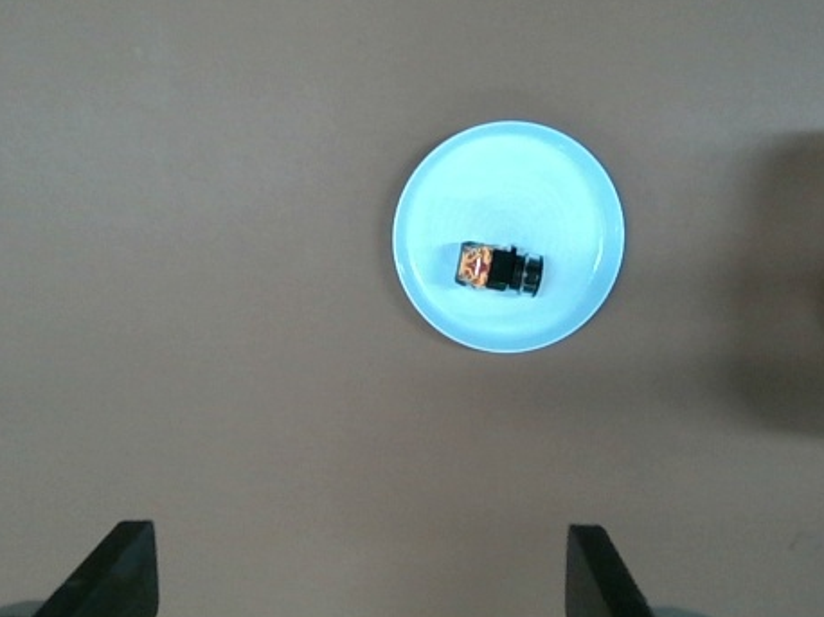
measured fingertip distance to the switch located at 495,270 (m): 0.405
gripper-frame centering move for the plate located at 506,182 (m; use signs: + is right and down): 0.092, -0.121
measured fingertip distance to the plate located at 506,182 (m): 0.446
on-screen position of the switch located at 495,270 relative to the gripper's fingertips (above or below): above
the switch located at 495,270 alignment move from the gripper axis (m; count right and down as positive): 0.081, -0.050
